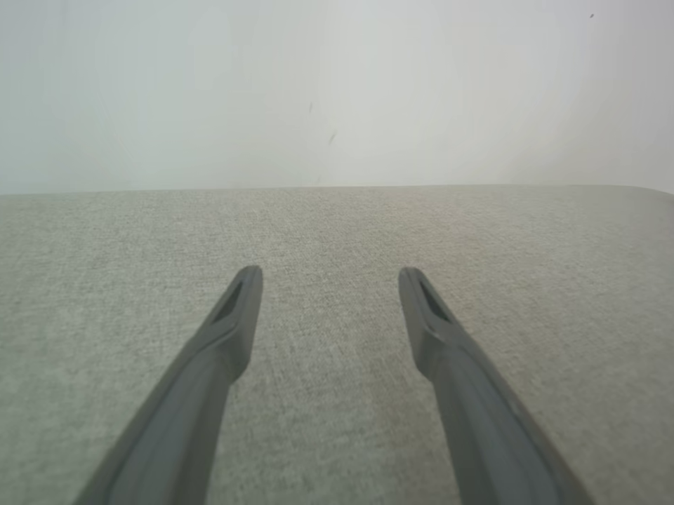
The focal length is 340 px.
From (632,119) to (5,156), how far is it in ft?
3.365

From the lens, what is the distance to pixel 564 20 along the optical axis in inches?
20.49

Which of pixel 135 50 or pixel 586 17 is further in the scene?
pixel 586 17

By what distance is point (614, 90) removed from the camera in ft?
2.107

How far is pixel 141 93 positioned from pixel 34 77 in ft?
0.314

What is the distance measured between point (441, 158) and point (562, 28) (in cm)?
26.0

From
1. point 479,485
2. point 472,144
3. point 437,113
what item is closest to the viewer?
point 479,485

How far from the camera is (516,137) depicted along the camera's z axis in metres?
0.601

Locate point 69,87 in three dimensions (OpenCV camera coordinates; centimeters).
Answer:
(-26.6, -16.6, 32.0)

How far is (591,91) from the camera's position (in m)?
0.618

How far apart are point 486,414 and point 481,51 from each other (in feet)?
1.828

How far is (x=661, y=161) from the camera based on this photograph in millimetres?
750

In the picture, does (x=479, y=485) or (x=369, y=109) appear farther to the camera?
(x=369, y=109)

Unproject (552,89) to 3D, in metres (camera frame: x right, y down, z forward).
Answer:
(0.356, -0.271, 0.577)

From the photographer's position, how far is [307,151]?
1.503ft

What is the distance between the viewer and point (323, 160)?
476mm

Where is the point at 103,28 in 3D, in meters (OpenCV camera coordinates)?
(-0.223, -0.216, 0.310)

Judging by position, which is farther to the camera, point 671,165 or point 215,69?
point 671,165

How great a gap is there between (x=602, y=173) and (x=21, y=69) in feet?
2.956

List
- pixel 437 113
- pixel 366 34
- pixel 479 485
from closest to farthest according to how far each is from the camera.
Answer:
pixel 479 485 < pixel 366 34 < pixel 437 113

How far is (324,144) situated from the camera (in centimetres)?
46.4

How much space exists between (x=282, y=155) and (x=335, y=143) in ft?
0.248

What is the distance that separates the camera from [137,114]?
0.357 m
